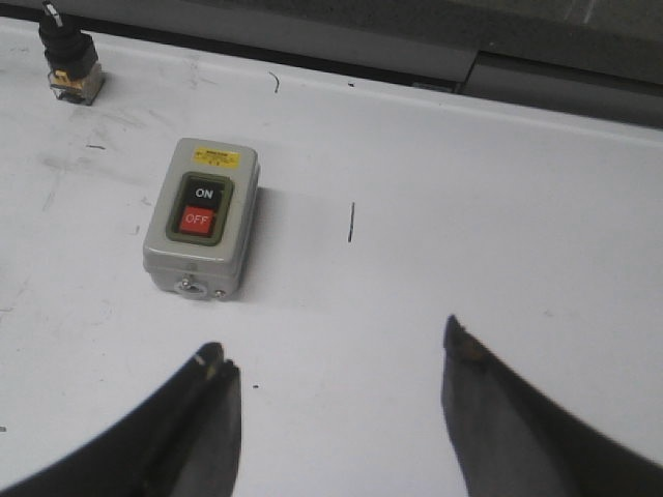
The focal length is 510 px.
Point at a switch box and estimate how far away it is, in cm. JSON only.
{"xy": [197, 238], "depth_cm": 30.7}
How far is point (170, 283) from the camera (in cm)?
33.0
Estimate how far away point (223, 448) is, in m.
0.101
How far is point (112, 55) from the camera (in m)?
0.456
